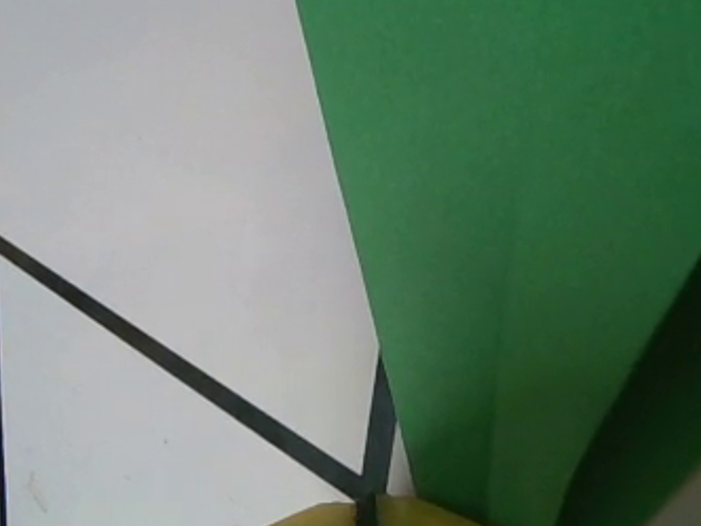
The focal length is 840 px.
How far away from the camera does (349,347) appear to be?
0.098 m

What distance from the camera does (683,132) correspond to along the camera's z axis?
63mm

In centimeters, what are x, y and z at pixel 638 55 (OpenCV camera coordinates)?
(2.2, -1.6, 6.4)

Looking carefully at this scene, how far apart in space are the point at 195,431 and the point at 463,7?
77 millimetres

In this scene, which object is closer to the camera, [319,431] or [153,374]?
[319,431]

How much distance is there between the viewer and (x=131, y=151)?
121mm

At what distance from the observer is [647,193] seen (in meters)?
0.066

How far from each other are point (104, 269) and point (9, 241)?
0.033 meters

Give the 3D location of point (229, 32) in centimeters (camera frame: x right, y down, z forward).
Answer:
(-1.5, -2.8, 10.1)

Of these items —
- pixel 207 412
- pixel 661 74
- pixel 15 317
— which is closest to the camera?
pixel 661 74

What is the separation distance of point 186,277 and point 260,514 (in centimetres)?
3.5

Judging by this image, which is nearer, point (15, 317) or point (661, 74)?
point (661, 74)

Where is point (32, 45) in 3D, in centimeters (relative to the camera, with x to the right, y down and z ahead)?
(-5.2, -3.5, 13.4)

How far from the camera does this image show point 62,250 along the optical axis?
142mm

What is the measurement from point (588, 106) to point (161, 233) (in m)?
0.071

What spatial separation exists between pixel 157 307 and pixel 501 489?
6.2 cm

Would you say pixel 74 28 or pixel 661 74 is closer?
pixel 661 74

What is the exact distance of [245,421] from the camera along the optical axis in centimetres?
11.5

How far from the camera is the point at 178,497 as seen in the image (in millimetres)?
132

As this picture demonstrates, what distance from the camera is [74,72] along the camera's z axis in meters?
0.127

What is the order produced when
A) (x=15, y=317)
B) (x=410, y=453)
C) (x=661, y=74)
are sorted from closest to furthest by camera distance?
(x=661, y=74) → (x=410, y=453) → (x=15, y=317)

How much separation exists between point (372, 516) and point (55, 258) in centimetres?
8.3

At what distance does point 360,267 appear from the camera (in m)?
0.094
